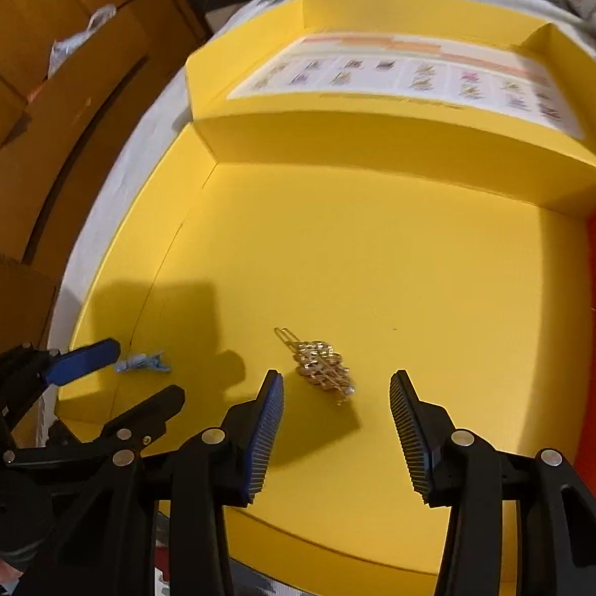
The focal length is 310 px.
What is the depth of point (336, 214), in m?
0.206
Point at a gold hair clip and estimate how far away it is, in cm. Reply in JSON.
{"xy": [322, 366], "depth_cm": 16.6}
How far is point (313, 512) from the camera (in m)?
0.144
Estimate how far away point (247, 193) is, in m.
0.232
